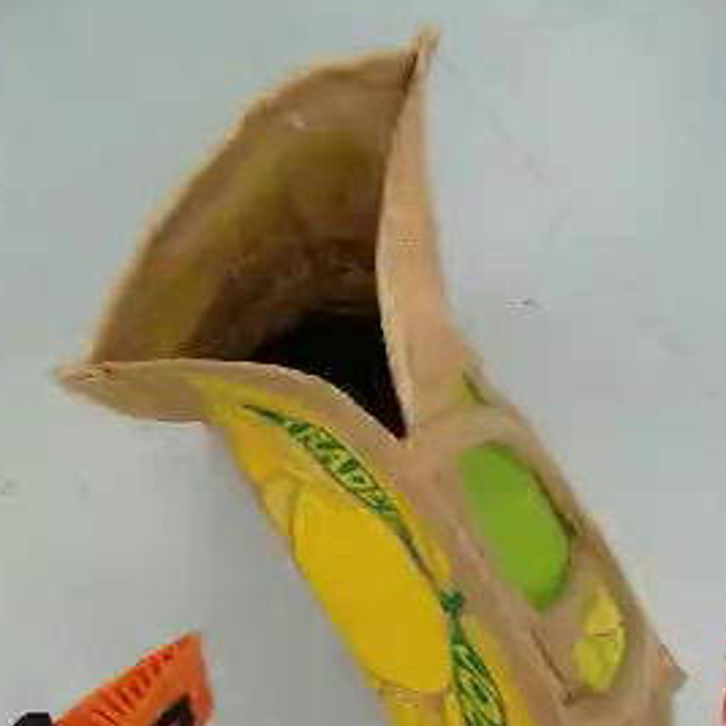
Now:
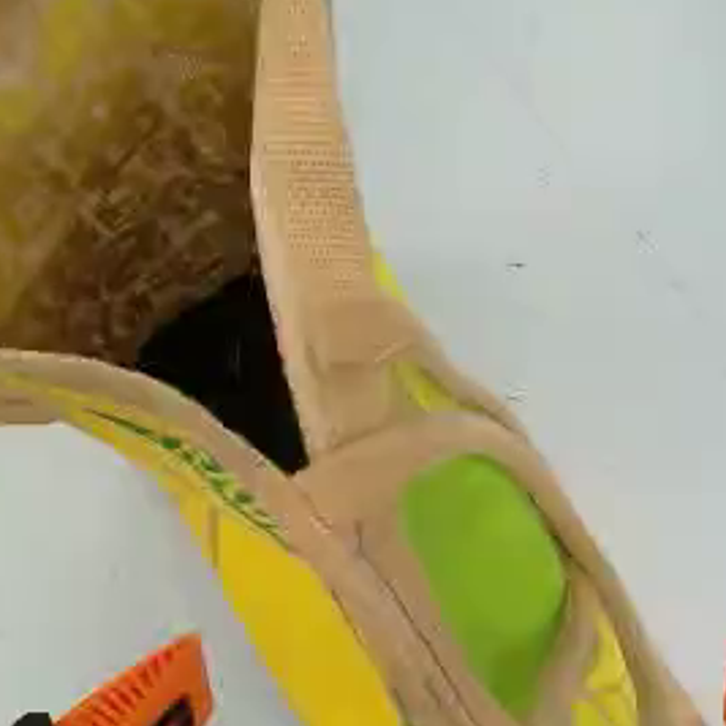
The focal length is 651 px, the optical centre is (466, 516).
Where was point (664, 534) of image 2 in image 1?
[649, 520]
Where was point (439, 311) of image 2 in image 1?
[465, 338]
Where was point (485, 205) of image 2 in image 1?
[503, 254]
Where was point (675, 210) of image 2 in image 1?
[656, 260]
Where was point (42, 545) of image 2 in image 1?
[138, 525]
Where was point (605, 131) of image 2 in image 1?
[599, 197]
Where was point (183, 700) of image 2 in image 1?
on the gripper
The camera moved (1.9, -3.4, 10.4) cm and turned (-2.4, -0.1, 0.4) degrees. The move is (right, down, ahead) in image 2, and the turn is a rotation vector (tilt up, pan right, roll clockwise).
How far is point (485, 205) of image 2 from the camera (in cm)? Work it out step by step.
In image 1: (503, 254)
Lens distortion: small
Corrected for the turn = (503, 254) rotated by (2.4, 0.1, -0.4) degrees = (503, 221)
Shift in x = 503 - 485 = 18 px
Pixels from centre = 503 - 466 = 37 px
Depth = (focal length × move right - pixels from centre × move ahead) / shift = (651 × 1.9 - 37 × 10.4) / 18 = (1236.9 - 384.8) / 18 = 852.1 / 18 = 47.3 cm
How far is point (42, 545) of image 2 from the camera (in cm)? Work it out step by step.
In image 1: (138, 525)
Lens distortion: small
Corrected for the turn = (138, 525) rotated by (2.4, 0.1, -0.4) degrees = (139, 500)
Shift in x = 139 - 42 = 97 px
Pixels from centre = 139 - 466 = -327 px
Depth = (focal length × move right - pixels from centre × move ahead) / shift = (651 × 1.9 - (-327) × 10.4) / 97 = (1236.9 - (-3400.8)) / 97 = 4637.7 / 97 = 47.8 cm
